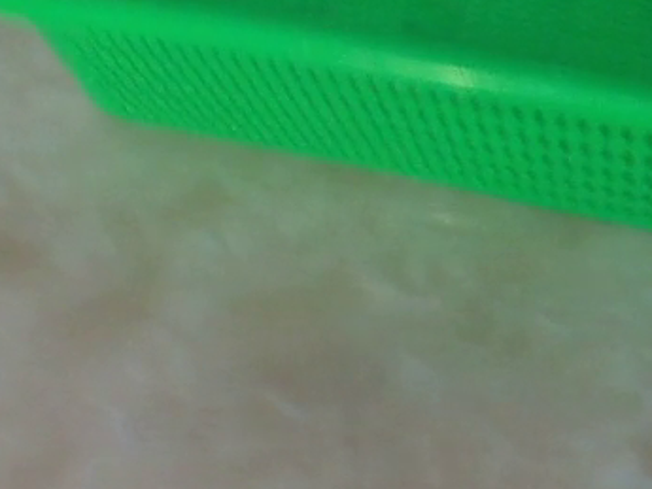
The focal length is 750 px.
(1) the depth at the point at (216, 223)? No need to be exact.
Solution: From the look of it, the point at (216, 223) is 325 millimeters from the camera.
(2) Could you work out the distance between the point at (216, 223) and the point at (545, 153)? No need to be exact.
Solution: distance from the point at (216, 223) to the point at (545, 153) is roughly 138 millimeters
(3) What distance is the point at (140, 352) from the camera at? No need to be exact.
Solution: The point at (140, 352) sits 291 millimeters from the camera.
